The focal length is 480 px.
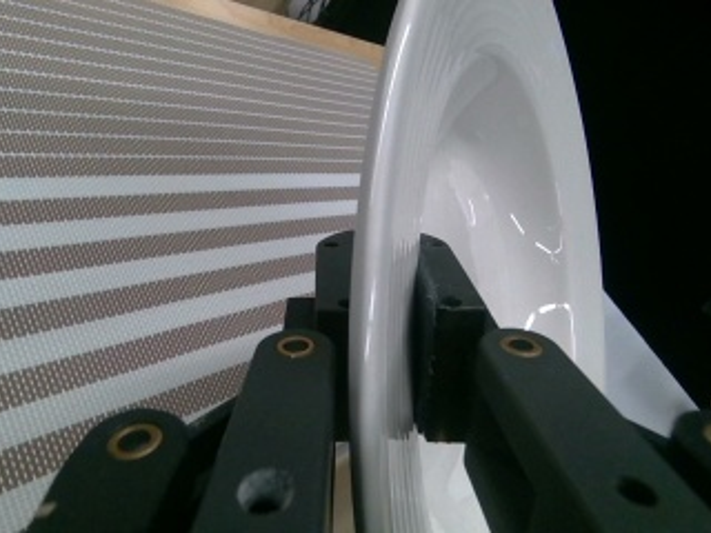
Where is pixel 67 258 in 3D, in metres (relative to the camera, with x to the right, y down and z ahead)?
(-0.110, -0.003, 0.178)

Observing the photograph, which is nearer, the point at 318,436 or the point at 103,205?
the point at 318,436

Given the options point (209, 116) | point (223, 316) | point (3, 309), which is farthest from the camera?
point (209, 116)

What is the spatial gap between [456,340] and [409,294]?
1.3 centimetres

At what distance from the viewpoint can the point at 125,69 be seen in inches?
10.27

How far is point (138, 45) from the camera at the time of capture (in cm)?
28.1

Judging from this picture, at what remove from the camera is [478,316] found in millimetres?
80

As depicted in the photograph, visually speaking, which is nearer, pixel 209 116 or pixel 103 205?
pixel 103 205

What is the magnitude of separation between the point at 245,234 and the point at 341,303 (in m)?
0.169

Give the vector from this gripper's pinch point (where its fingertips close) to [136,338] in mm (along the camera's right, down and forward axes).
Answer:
(-87, 25, 66)

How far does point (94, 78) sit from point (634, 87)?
1021 mm

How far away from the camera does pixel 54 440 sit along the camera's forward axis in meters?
0.143

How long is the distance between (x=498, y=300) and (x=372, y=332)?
146 millimetres

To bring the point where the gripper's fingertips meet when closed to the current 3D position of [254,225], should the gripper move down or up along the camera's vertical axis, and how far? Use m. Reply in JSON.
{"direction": "up", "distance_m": 0.024}

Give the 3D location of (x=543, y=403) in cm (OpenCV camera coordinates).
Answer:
(2.4, 1.8, 6.3)

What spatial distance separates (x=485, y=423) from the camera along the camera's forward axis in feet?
0.250

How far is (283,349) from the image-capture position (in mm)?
76

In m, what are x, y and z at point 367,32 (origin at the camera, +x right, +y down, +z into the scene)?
(0.034, -0.691, 1.421)

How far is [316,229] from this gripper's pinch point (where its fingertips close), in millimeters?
174

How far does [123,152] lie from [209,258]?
6.8cm

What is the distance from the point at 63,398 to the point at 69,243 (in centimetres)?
6.3

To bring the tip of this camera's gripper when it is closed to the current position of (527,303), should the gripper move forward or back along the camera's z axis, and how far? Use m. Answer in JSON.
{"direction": "forward", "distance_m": 0.101}

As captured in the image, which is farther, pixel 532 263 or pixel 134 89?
pixel 134 89

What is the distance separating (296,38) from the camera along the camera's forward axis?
1.530 ft

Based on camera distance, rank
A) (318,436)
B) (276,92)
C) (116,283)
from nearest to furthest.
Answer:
(318,436) < (116,283) < (276,92)

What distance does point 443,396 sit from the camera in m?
0.084

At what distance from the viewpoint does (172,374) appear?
17.9cm
